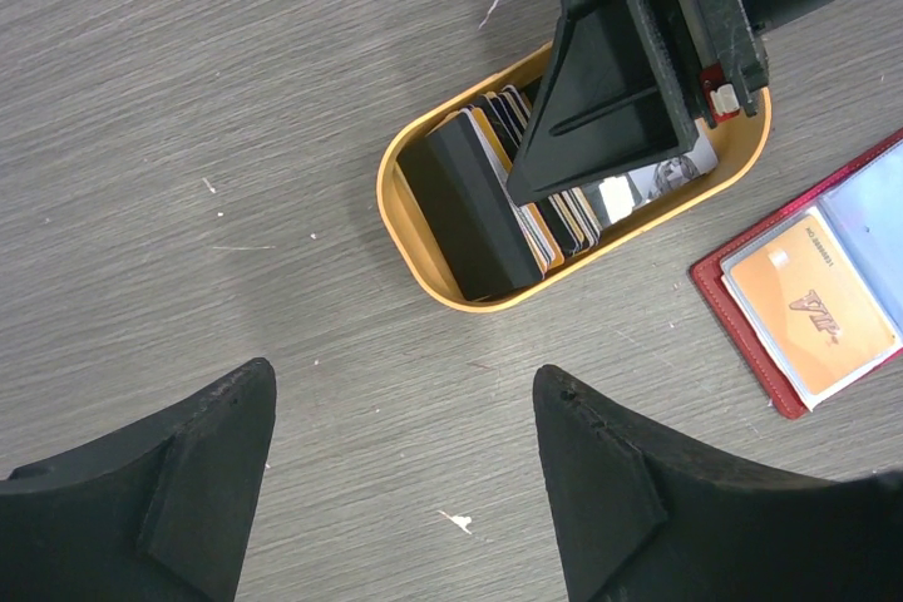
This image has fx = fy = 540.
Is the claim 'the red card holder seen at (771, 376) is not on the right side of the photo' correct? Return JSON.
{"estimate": "no"}

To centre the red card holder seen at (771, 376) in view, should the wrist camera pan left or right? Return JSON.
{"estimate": "right"}

